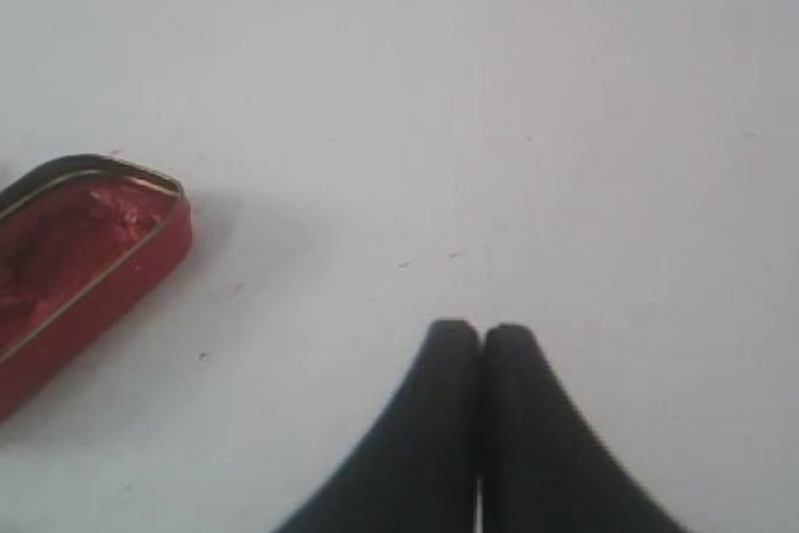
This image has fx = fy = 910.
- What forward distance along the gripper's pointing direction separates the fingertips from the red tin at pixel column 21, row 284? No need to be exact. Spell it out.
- Twenty-two centimetres
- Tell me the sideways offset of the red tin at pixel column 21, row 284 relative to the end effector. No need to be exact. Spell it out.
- Eighteen centimetres to the left
